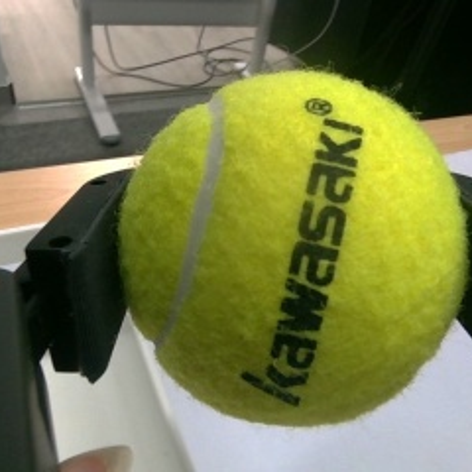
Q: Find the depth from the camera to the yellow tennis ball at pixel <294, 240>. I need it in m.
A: 0.068
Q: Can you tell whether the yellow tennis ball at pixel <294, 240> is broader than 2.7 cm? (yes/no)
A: yes
